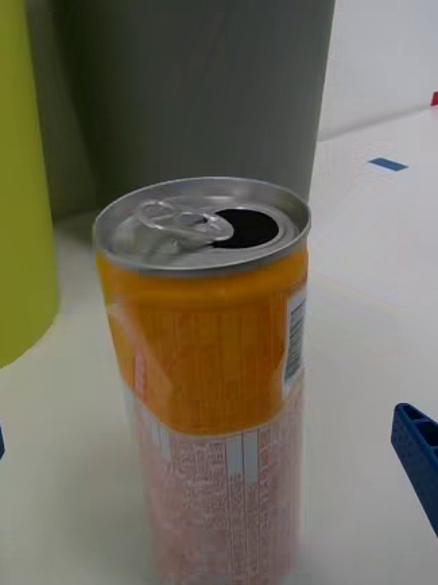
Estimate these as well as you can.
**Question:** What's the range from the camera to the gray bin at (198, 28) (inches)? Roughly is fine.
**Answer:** around 11 inches

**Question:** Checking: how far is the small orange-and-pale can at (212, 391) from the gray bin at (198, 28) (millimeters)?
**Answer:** around 220 millimeters

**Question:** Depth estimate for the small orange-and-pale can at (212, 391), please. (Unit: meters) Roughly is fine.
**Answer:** around 0.12 meters

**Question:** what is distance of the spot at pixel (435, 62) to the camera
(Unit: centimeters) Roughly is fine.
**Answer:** around 68 centimeters

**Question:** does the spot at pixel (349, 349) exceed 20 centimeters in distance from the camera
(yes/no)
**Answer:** yes

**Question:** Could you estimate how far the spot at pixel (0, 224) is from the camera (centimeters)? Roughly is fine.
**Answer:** around 26 centimeters

